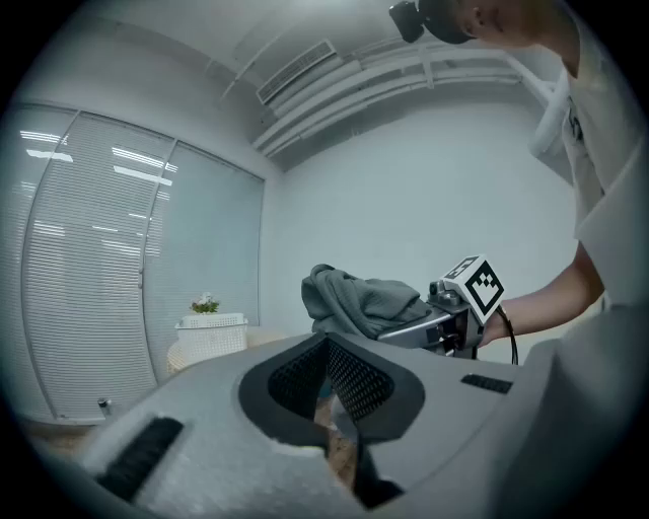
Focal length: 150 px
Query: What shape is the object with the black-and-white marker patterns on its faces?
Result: A cube
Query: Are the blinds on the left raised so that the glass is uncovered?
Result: No, the blinds are lowered.
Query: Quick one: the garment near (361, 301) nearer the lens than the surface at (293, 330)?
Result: Yes
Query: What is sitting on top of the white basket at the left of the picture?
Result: A plant with white flowers
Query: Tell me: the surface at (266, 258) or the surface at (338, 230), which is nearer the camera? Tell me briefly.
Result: The closer one is the surface at (338, 230).
